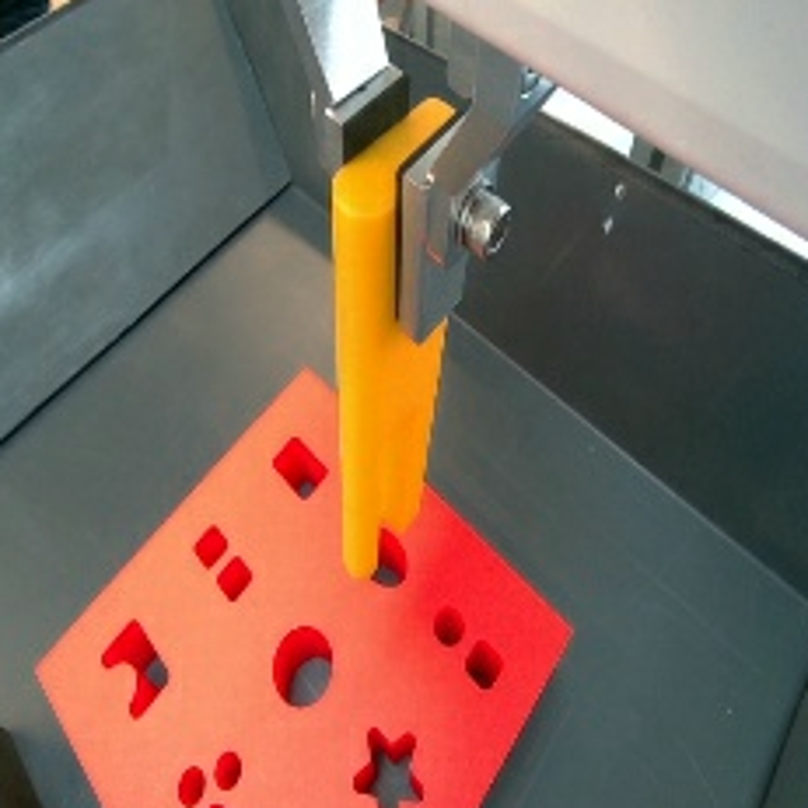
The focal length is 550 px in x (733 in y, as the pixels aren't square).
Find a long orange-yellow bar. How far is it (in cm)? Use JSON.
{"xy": [386, 379], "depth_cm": 16.8}
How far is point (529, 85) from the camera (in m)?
0.100
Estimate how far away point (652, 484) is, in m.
0.413
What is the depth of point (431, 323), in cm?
14.7
